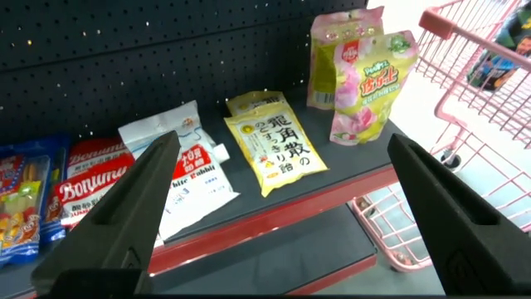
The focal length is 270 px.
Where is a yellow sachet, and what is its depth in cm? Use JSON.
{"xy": [280, 156], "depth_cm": 49.4}
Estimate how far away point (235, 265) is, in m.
0.770
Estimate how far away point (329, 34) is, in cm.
50.7
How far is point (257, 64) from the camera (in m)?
0.590
